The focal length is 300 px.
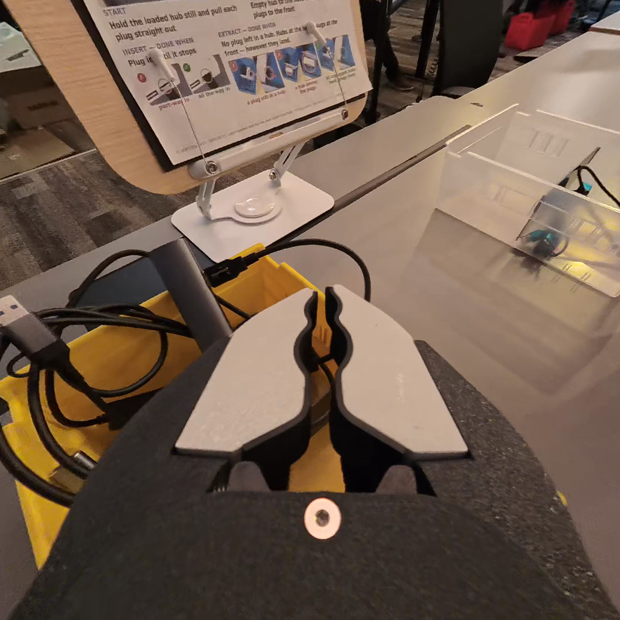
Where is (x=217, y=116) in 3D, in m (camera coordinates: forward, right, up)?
(0.298, -0.089, 0.189)

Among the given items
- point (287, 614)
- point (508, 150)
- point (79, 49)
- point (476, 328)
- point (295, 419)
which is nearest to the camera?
point (287, 614)

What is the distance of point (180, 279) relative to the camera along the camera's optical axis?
0.23 meters

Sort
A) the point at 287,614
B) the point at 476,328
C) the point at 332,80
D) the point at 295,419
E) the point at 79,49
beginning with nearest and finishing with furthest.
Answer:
the point at 287,614, the point at 295,419, the point at 79,49, the point at 476,328, the point at 332,80

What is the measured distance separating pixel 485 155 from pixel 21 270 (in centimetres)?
194.0

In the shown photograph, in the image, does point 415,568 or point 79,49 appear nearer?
point 415,568

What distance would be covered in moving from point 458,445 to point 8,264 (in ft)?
6.85

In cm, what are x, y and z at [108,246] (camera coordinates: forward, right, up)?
(44.8, -28.9, 9.1)

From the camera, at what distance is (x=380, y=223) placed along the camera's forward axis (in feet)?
1.51

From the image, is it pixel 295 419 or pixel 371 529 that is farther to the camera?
pixel 295 419

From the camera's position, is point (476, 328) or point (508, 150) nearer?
point (476, 328)

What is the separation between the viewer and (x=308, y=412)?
0.235 feet

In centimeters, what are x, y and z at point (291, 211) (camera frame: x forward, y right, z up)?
(48.0, -2.7, 15.8)

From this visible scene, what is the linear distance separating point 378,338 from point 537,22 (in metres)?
5.15

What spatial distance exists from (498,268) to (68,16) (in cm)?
48.8

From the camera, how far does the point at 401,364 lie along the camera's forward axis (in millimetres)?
85

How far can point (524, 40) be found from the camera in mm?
3350

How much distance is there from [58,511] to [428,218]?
508 mm

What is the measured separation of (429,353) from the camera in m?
0.09

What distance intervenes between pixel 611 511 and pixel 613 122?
3.128 ft

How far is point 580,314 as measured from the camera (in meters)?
0.34

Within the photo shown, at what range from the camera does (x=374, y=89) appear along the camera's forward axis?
3.141 feet

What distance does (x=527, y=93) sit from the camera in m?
0.85
